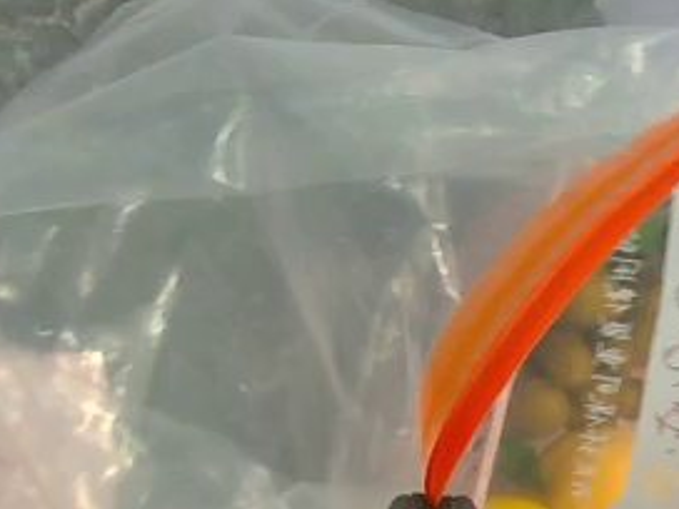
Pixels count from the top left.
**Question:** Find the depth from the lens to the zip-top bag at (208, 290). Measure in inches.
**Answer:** 13.8 in

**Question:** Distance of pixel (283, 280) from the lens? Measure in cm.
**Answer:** 36.4 cm

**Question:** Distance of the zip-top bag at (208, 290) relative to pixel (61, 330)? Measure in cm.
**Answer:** 5.4 cm

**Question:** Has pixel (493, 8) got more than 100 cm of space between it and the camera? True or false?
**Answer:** False

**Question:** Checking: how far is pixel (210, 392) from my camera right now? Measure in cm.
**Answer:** 34.4 cm

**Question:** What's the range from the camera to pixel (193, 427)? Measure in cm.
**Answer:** 33.6 cm

